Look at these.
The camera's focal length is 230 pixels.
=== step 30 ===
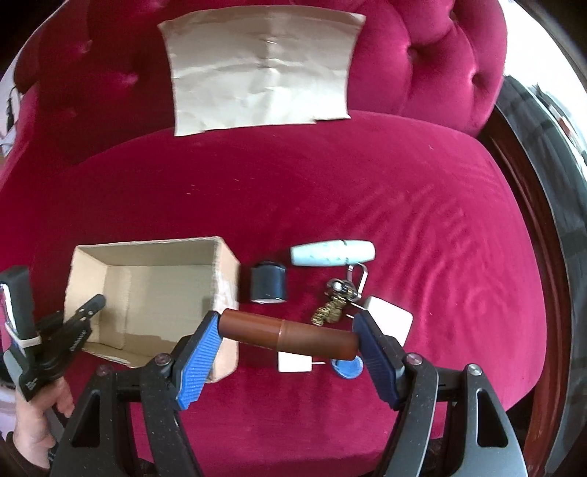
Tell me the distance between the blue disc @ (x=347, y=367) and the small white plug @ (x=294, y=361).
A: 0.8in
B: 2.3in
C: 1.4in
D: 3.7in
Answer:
B
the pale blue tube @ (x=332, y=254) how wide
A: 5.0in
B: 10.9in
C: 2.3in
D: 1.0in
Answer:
D
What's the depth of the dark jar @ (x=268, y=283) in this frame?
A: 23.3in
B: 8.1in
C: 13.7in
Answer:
B
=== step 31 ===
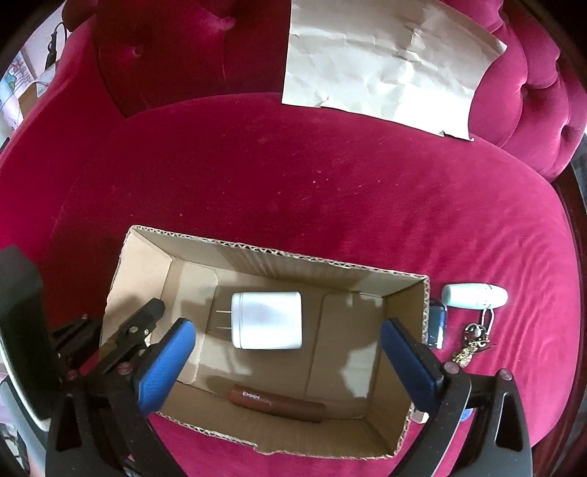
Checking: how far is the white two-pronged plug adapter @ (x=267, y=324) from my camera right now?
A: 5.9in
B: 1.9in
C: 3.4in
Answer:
A
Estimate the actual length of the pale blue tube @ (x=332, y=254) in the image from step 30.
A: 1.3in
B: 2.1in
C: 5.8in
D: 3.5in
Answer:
D
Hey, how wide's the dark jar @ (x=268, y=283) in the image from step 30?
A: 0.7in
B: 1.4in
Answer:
B
